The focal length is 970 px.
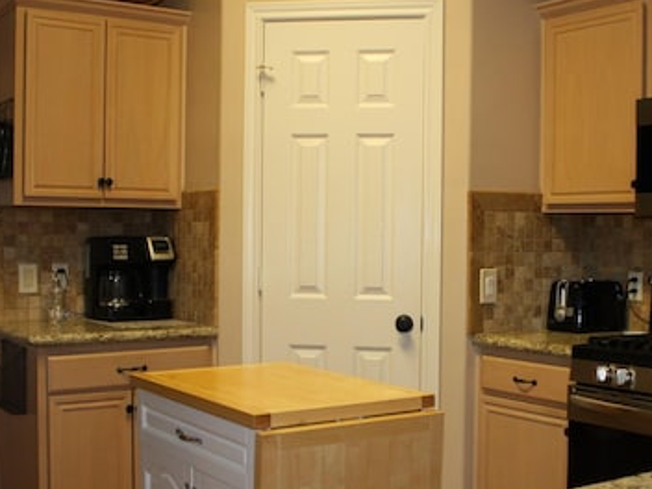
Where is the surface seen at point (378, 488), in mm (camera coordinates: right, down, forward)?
(115, 528, 2092)

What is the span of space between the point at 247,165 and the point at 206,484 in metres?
1.89

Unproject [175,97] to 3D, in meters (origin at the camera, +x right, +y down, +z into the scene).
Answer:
(-0.63, -0.62, 4.17)

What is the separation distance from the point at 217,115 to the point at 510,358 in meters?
1.52

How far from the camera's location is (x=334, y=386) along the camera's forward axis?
7.66 feet

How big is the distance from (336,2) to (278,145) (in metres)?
0.60

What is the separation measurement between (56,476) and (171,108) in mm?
1563

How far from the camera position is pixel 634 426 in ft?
9.89

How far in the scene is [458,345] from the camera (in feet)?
12.2

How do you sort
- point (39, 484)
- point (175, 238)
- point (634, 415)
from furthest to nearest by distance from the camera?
point (175, 238), point (39, 484), point (634, 415)

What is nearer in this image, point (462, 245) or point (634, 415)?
point (634, 415)

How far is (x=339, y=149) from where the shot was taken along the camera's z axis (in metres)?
3.87

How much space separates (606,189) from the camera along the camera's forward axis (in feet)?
11.7

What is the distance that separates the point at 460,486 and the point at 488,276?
816 mm

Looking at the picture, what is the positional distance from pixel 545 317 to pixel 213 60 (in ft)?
5.57

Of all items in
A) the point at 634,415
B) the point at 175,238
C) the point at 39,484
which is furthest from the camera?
the point at 175,238

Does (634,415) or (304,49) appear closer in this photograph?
(634,415)

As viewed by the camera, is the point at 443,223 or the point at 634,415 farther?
the point at 443,223

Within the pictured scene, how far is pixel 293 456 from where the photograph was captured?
200cm

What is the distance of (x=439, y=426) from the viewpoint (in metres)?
2.17

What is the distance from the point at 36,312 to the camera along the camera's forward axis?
4226 millimetres

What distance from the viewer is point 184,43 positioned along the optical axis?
4.18 metres

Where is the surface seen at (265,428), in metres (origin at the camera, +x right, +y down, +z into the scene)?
(-0.12, 0.38, 2.01)
